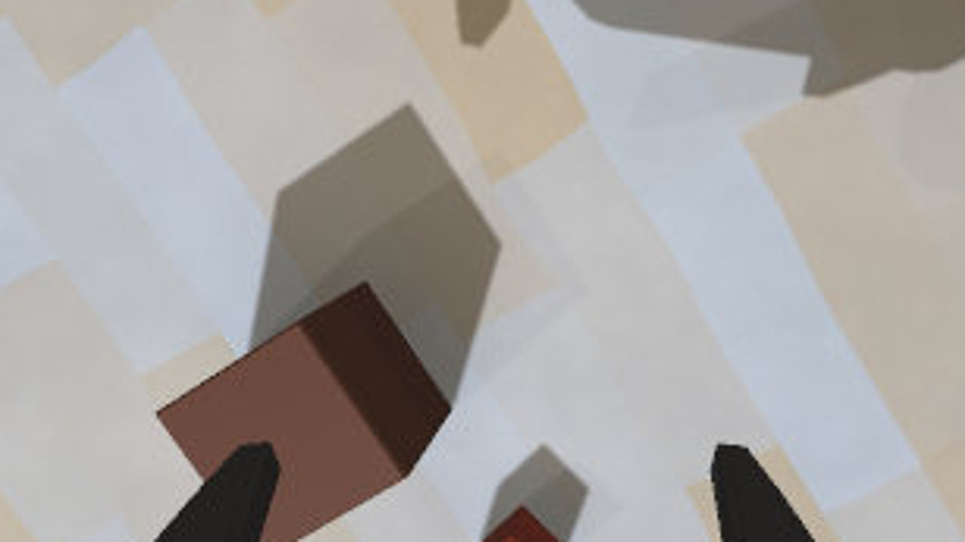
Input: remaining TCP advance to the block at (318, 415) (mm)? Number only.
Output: 23
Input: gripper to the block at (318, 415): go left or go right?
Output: left
